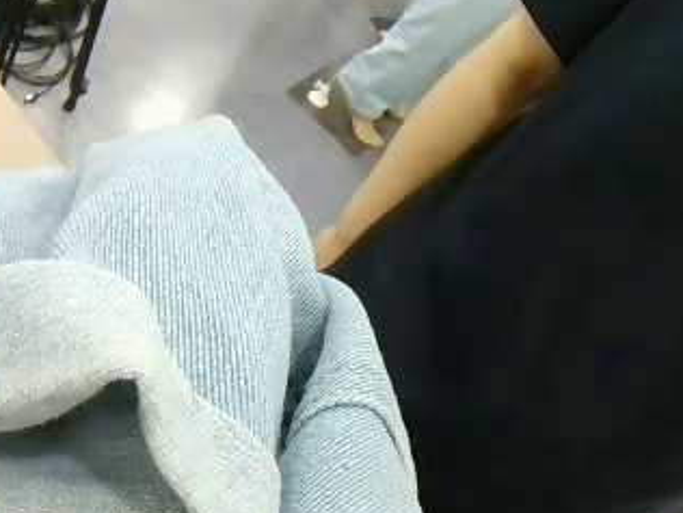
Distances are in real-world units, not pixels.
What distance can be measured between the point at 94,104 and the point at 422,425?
149.1 cm

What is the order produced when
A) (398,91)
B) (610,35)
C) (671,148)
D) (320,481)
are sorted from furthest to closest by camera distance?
(398,91) > (610,35) > (671,148) > (320,481)

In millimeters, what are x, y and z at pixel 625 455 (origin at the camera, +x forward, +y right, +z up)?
(526, 204, -141)

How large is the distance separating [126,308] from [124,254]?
0.045 metres

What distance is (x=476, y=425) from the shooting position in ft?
1.939

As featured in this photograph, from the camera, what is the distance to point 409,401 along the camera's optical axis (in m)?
0.628

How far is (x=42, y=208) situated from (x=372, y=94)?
205.3cm

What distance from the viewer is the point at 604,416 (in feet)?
1.721

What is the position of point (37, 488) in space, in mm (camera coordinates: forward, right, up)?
(109, -47, -34)

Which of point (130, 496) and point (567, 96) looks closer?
point (130, 496)

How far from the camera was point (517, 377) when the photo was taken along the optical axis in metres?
0.559

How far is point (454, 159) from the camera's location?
2.182 feet

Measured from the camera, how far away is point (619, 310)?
0.501m

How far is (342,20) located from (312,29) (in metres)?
0.178

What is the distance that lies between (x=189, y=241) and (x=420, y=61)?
6.528 feet

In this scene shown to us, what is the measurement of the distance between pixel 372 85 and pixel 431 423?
1656 millimetres

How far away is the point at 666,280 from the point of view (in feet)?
1.562

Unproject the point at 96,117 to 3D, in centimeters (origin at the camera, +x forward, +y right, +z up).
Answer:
(183.4, -59.6, 34.2)

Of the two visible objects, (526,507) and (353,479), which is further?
(526,507)

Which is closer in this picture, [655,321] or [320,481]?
[320,481]

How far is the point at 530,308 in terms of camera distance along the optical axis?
0.543 m

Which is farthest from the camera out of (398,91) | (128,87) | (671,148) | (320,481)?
(398,91)

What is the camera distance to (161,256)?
0.477ft
